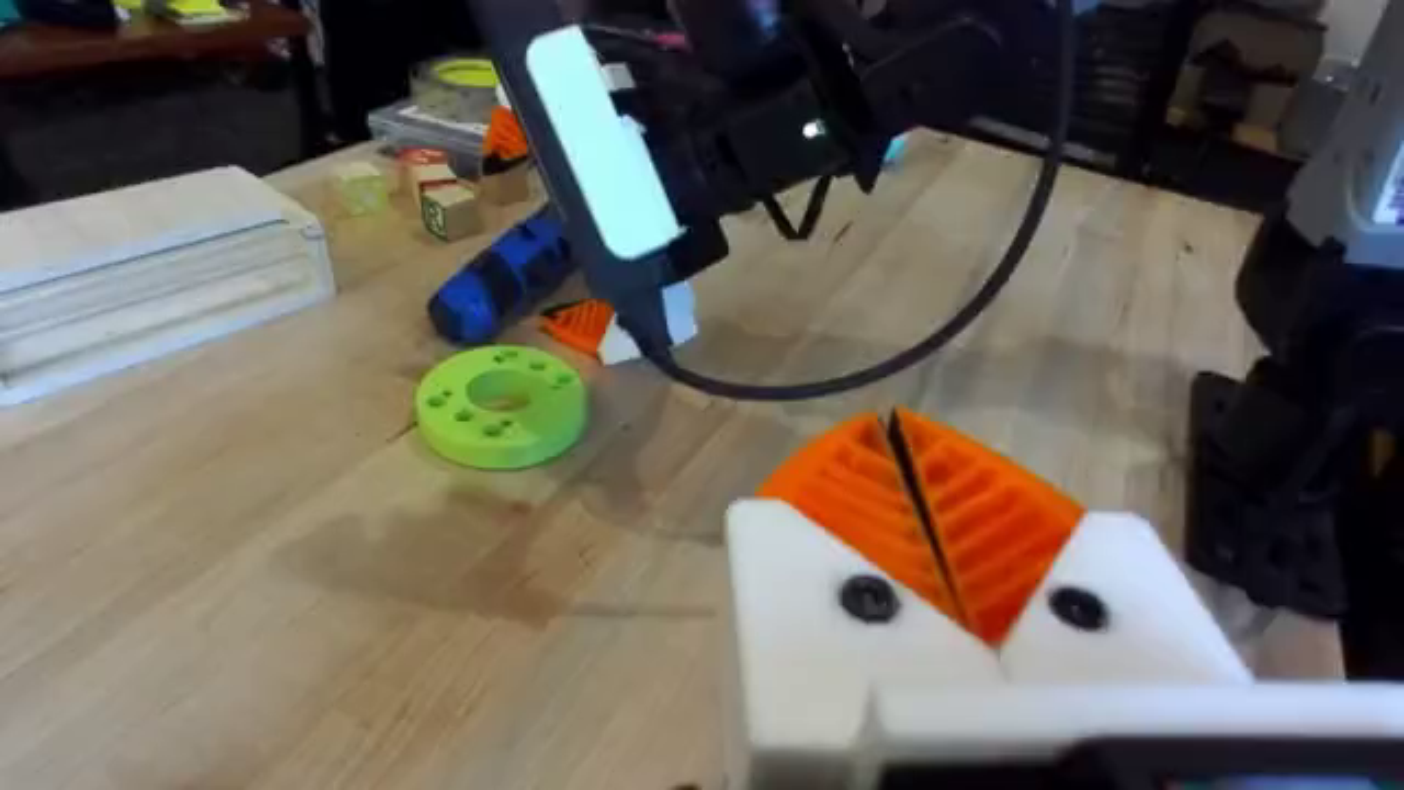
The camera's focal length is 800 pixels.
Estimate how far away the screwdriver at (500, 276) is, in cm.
48.9
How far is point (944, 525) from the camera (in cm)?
13.7
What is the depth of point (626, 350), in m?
0.48
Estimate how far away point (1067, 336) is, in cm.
57.5
